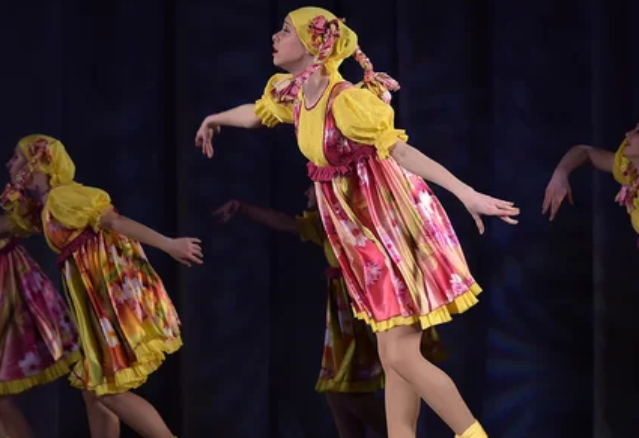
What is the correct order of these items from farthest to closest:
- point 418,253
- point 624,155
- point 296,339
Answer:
point 296,339 > point 624,155 > point 418,253

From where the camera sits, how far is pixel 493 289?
11.7 meters

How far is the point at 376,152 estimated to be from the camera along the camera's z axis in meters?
8.19

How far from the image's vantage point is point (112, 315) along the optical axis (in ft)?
33.1

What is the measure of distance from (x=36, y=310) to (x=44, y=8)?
1864 millimetres

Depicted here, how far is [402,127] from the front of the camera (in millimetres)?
11754

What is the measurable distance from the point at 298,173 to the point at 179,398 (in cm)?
101

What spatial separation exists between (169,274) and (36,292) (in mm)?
1087

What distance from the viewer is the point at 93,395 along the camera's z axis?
1028 centimetres

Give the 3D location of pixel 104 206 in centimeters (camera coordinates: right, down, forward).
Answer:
(-71, -4, 1007)

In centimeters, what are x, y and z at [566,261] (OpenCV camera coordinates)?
(95, 16, 1173)

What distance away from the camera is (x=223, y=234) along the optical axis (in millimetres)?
12087

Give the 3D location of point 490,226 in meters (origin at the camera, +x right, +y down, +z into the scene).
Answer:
(0.67, 0.03, 11.85)

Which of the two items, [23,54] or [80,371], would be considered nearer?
[80,371]

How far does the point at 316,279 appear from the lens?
1214cm

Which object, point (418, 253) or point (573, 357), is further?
point (573, 357)

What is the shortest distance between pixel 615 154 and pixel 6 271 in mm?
2480

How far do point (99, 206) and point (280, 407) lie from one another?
2.23 meters

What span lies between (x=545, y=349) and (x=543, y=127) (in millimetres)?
865

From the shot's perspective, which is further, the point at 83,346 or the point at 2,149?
the point at 2,149

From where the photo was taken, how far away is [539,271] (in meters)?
11.7

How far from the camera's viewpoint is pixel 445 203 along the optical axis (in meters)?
11.9

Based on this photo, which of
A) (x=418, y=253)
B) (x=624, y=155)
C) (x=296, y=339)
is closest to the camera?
(x=418, y=253)
